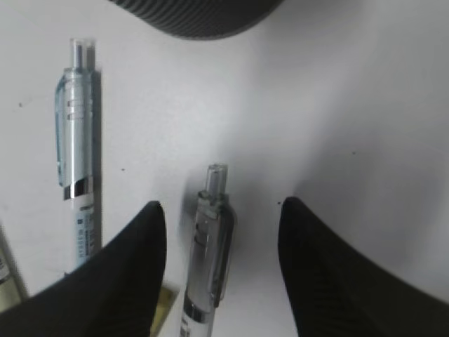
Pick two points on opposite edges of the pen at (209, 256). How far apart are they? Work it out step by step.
Physical size ≈ 6.2 cm
Endpoints: (201, 323), (221, 164)
Size in the image = √((221 - 201)² + (323 - 164)²) = 160 px
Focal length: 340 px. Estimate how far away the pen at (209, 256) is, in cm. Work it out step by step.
Distance from the camera = focal length × physical size / size in the image = 340 × 6.2 / 160 = 13.2 cm
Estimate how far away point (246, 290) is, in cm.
13.7
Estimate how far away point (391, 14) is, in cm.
11.3
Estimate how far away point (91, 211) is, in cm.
13.3
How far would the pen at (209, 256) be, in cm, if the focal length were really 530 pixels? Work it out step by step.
Distance from the camera = focal length × physical size / size in the image = 530 × 6.2 / 160 = 20.5 cm
